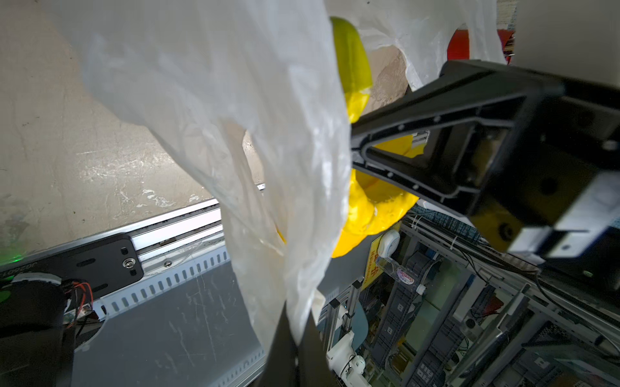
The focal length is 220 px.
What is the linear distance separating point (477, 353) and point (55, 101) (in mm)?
974

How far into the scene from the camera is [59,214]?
0.222 metres

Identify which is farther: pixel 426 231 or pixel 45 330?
pixel 426 231

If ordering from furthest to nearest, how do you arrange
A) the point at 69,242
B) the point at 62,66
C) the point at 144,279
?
the point at 144,279
the point at 69,242
the point at 62,66

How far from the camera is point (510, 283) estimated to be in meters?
0.601

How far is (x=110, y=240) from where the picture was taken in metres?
0.257

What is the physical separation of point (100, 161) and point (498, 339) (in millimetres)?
856

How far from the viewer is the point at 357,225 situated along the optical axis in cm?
15.1

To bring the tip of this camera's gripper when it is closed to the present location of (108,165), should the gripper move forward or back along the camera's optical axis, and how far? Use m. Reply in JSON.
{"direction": "forward", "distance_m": 0.136}

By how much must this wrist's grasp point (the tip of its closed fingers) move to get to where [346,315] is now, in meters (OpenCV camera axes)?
(0.192, 0.444, 0.798)

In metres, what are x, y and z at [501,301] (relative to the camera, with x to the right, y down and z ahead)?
(0.601, 0.316, 0.643)

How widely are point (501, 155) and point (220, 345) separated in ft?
1.799

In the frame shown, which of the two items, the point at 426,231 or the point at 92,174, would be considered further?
the point at 426,231

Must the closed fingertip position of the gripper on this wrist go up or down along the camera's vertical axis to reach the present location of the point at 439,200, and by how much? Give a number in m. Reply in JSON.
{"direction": "up", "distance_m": 0.044}

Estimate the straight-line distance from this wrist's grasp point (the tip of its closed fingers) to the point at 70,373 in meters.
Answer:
0.233

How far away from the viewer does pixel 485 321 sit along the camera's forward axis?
67.8 centimetres

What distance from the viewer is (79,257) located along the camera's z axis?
0.241 meters

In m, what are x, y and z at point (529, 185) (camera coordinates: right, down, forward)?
(0.104, -0.001, 0.098)

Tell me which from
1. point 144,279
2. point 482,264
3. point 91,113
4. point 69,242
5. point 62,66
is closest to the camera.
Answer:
point 62,66

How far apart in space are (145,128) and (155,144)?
1.9 cm

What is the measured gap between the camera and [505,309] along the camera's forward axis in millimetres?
562

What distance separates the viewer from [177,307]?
0.353 m

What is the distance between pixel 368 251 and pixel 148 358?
653mm

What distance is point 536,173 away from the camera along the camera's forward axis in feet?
0.314

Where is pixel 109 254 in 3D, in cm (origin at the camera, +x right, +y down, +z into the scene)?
(-22.7, 7.5, 25.8)

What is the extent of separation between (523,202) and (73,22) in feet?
1.077

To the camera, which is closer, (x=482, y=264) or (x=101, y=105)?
(x=101, y=105)
